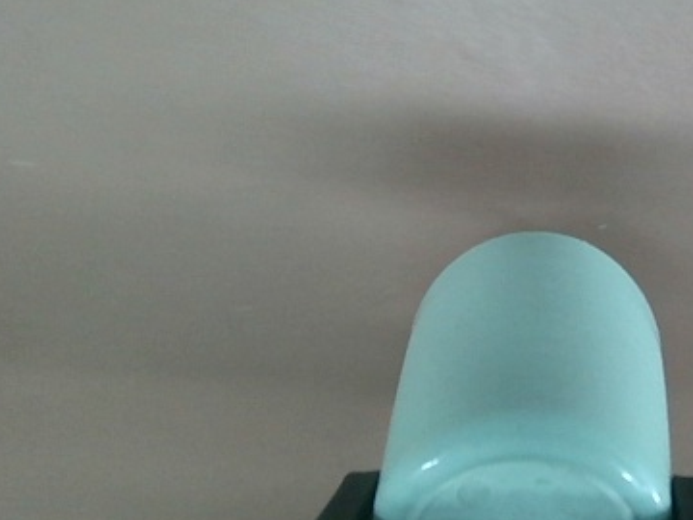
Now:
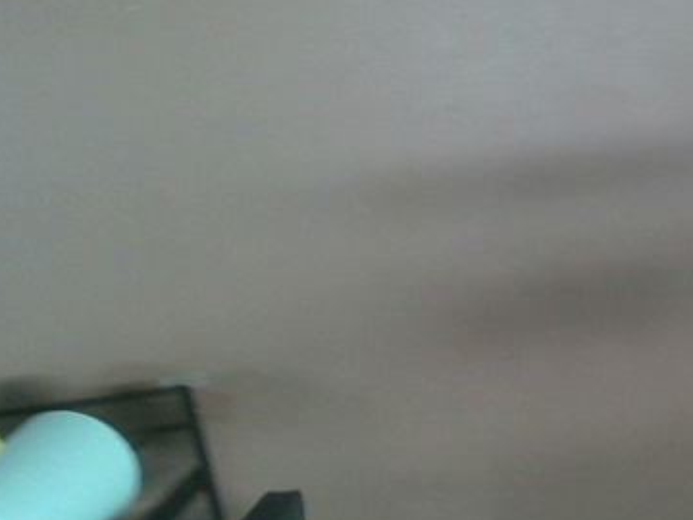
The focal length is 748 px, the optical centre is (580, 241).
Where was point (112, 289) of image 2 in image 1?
out of view
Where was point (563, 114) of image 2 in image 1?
[391, 86]
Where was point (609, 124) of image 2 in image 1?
[466, 121]
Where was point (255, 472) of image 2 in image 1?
out of view
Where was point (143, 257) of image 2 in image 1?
out of view
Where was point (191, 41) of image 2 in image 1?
out of view
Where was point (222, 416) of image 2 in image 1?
out of view
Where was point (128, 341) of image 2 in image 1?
out of view
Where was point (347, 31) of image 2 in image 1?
out of view
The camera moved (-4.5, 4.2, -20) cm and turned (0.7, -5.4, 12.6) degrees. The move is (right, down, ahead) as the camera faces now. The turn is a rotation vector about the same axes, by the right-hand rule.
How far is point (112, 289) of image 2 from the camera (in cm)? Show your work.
Same point in image 1: out of view, so can't triangulate
Depth by eye ≈ 51.0 cm
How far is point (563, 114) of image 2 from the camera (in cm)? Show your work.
Same point in image 1: (391, 86)
Lens distortion: small
Corrected for the turn = (391, 86) rotated by (-0.7, 5.4, -12.6) degrees = (437, 135)
Shift in x = 437 − 563 = -126 px
Pixels from centre = 437 − 580 = -143 px
Depth = (focal length × move right − pixels from centre × move ahead) / shift = (748 × (-4.5) − (-143) × (-20)) / (-126) = (-3366 − 2860) / (-126) = -6226 / (-126) = 49.4 cm
